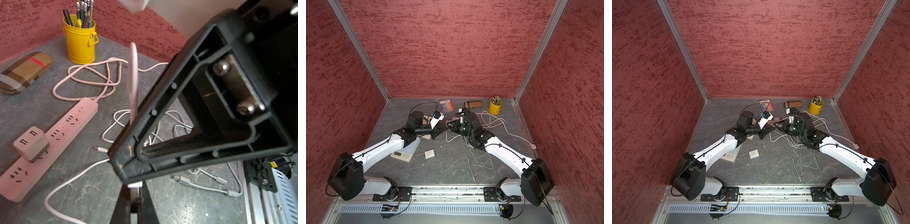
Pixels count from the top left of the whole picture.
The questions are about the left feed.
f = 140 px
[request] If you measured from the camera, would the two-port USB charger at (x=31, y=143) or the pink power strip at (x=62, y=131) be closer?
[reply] The nearer one is the two-port USB charger.
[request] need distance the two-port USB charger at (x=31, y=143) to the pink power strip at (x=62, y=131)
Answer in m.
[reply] Around 0.074 m, point to point.
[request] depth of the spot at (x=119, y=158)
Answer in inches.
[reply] Looks like 2.8 in.
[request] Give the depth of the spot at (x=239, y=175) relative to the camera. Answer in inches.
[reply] Its depth is about 15.5 in.
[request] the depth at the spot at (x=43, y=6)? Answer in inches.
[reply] Close to 17.8 in.
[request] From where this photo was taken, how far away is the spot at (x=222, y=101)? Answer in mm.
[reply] The spot at (x=222, y=101) sits about 76 mm away.
